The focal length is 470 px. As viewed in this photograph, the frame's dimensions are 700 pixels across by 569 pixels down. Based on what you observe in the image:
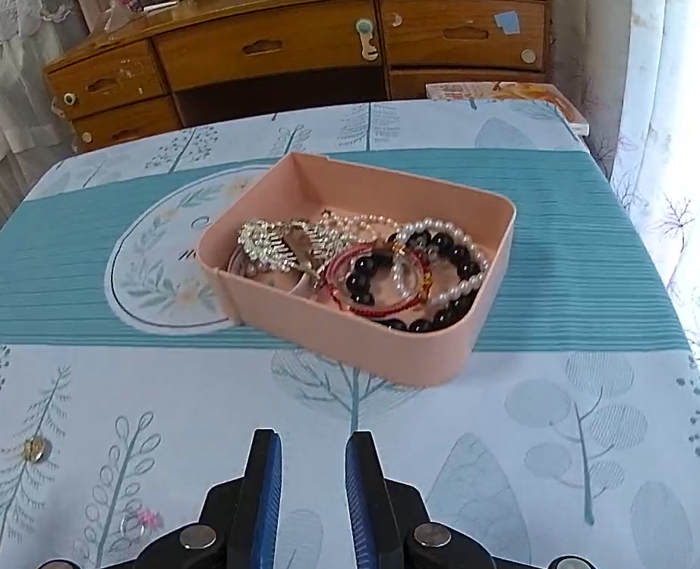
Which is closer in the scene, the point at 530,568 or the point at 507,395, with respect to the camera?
the point at 530,568

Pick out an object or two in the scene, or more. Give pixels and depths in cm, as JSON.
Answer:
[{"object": "pink stone", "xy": [137, 522], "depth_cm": 20.5}, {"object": "wooden desk", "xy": [306, 33], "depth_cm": 85.5}, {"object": "pink tray", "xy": [351, 335], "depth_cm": 23.7}]

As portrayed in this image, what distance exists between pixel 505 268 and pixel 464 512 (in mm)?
158

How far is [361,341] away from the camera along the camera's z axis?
0.779 ft

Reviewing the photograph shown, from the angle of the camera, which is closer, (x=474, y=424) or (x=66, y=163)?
(x=474, y=424)

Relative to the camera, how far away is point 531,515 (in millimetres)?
189

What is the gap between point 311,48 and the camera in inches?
34.70

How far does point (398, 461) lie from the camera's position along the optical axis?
21.8cm

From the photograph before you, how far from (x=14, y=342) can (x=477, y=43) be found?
910 millimetres

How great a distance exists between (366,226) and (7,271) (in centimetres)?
37.1

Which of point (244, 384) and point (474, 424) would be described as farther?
point (244, 384)

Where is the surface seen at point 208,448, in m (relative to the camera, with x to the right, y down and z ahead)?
(-0.077, 0.089, 0.234)

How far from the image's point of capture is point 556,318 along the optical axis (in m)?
0.268

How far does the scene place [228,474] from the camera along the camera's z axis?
8.75 inches

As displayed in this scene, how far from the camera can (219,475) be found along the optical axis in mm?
222

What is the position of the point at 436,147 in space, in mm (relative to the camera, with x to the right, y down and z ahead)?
(82, -129, 421)

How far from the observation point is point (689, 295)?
39.4cm

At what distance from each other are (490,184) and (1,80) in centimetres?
125.6
